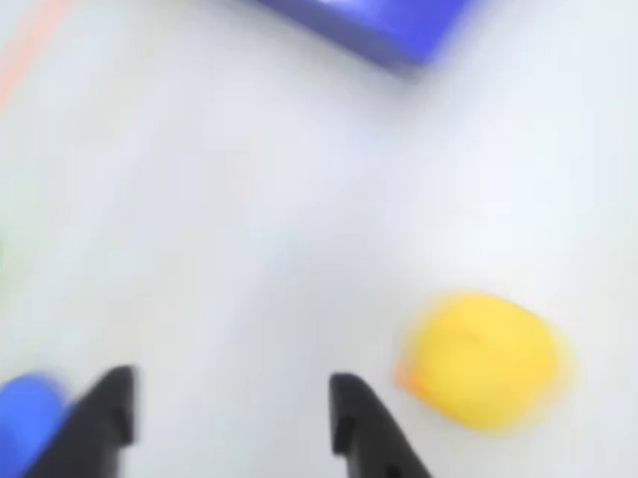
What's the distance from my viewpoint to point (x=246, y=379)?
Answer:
about 24.0 cm
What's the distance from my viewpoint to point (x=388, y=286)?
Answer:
about 24.3 cm
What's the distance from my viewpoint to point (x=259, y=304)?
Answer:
about 25.0 cm
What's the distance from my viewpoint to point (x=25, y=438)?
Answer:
about 22.7 cm
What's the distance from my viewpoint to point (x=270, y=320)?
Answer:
about 24.7 cm
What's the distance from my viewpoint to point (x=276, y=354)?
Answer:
about 24.1 cm
